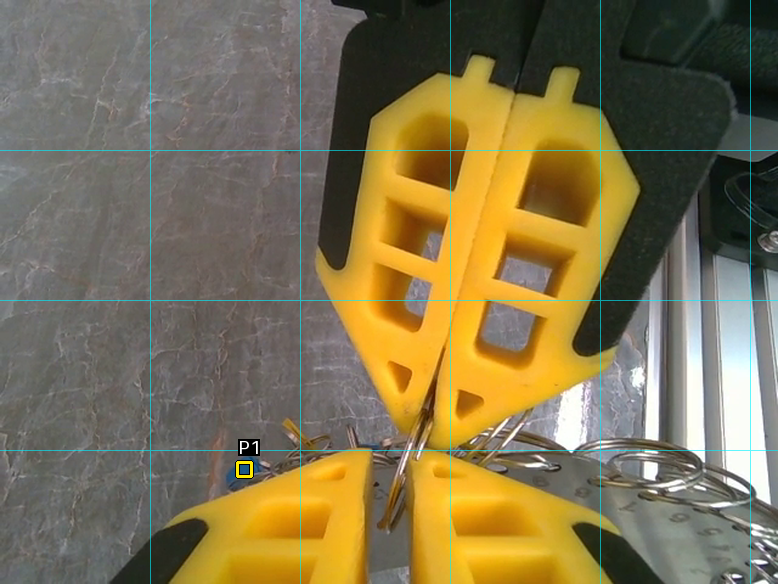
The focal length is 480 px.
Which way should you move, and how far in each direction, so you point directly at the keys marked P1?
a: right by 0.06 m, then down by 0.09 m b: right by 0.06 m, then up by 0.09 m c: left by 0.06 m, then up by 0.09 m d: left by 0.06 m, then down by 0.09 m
d
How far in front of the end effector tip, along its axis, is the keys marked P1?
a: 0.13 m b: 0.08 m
b
